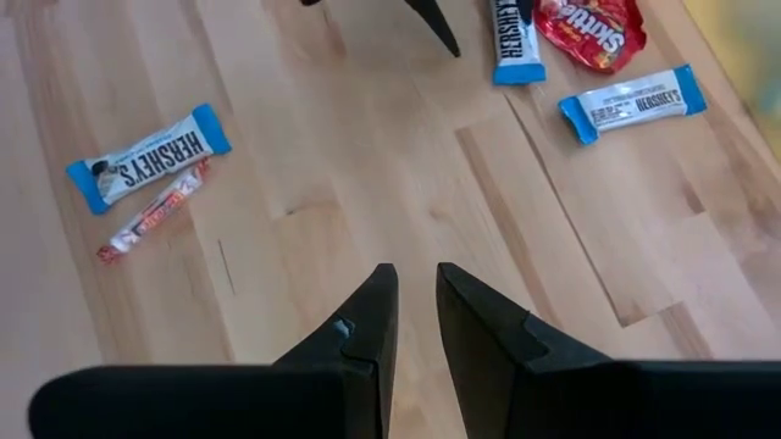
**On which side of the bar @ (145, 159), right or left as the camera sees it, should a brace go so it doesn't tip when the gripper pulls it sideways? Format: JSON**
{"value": "right"}

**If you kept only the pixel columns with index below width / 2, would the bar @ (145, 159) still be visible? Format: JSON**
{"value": "yes"}

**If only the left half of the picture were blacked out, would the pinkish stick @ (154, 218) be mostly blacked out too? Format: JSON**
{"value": "yes"}

